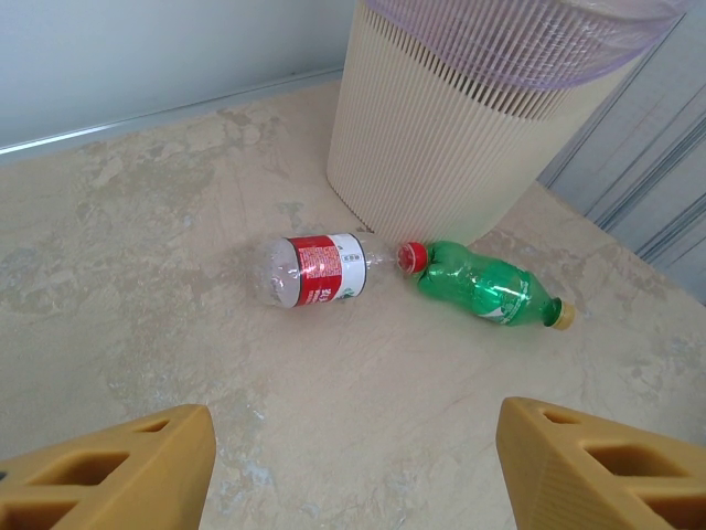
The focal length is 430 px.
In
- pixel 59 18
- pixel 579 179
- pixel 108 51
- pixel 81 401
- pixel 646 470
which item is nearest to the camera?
pixel 646 470

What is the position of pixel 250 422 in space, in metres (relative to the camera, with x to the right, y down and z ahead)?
(-0.076, 0.125, 0.335)

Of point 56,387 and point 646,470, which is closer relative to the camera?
point 646,470

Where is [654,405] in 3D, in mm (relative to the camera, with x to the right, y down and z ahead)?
(319, 149, 443)

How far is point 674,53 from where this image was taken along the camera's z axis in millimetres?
539

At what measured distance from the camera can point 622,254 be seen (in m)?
0.597

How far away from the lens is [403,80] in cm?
37.4

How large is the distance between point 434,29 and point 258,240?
0.255 metres

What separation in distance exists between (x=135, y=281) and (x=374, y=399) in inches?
9.38

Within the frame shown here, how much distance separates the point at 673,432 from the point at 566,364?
119mm

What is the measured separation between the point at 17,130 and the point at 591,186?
2.617 feet

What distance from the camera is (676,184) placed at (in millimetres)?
594

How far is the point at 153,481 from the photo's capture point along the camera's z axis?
6.9 centimetres

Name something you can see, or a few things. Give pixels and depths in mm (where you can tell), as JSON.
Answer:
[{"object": "bin", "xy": [441, 155], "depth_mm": 384}, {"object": "clear bottle", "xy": [311, 271]}, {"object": "green bottle", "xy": [485, 287], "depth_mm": 423}]

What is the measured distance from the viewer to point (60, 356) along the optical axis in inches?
12.98

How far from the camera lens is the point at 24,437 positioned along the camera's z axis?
29.1 cm

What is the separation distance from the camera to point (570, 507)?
64 mm

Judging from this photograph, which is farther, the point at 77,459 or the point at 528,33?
the point at 528,33
